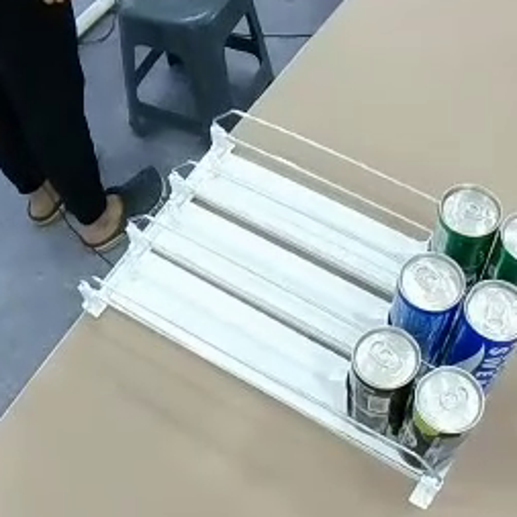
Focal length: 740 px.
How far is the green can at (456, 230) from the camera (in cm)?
60.2
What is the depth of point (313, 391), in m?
0.659
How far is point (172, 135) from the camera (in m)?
1.969
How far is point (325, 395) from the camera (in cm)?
65.6
